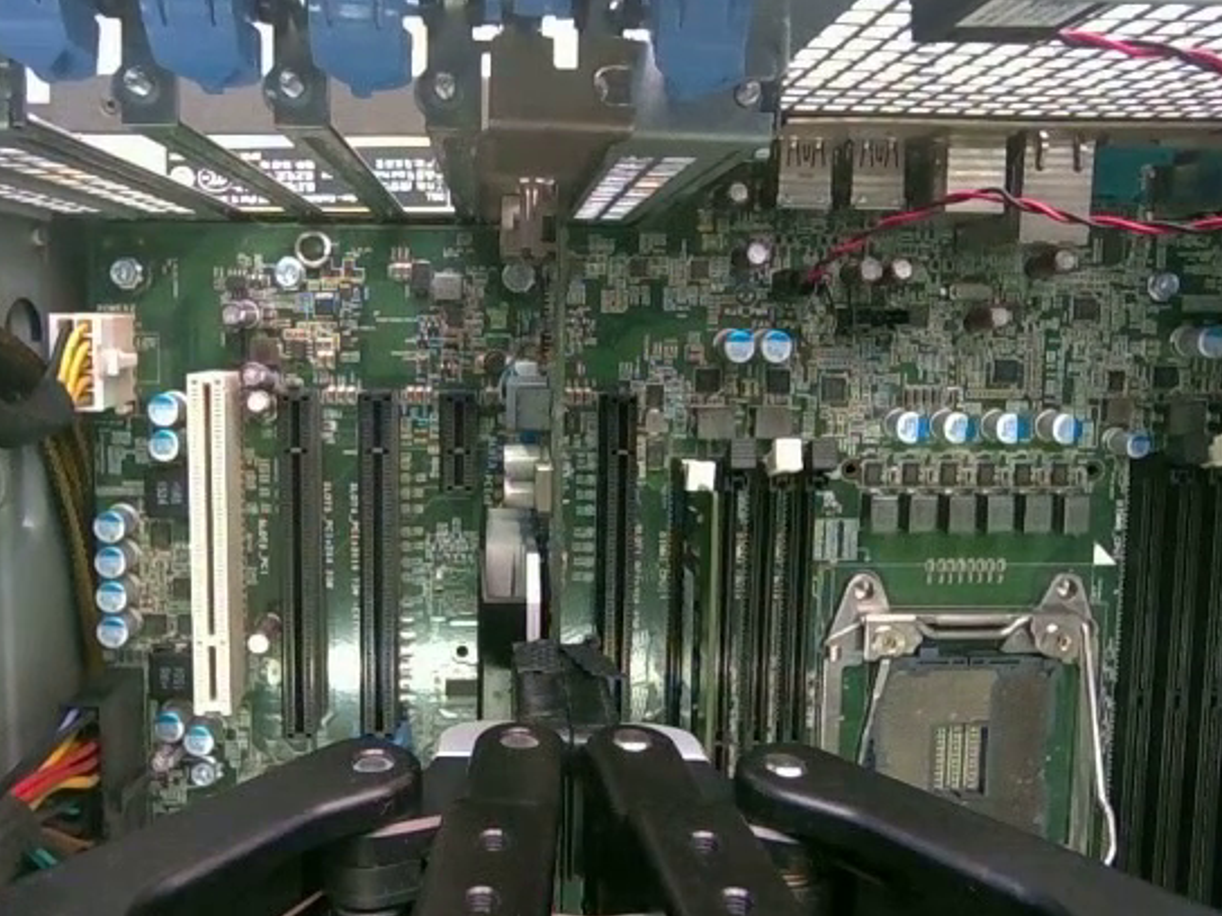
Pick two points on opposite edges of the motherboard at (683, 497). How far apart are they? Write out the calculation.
True size ≈ 27.3 cm
Edge pixels: (98, 471), (1126, 518)
Apparent size = √((1126 - 98)² + (518 - 471)²) = 1029 px
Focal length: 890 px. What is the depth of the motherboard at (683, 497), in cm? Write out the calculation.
Depth = focal length × true size / apparent size = 890 × 27.3 / 1029 = 23.6 cm
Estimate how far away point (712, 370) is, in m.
0.231
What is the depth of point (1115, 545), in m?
0.238
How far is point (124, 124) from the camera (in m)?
0.120
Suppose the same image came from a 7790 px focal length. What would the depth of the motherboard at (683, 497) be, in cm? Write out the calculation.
Depth = focal length × true size / apparent size = 7790 × 27.3 / 1029 = 206.7 cm
